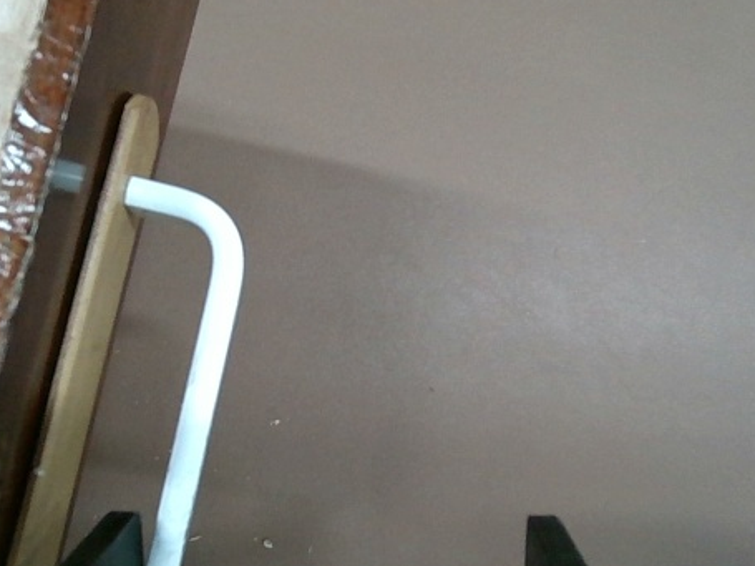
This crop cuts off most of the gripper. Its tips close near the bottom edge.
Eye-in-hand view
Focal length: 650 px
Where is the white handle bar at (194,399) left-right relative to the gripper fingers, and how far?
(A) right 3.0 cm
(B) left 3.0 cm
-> (B)
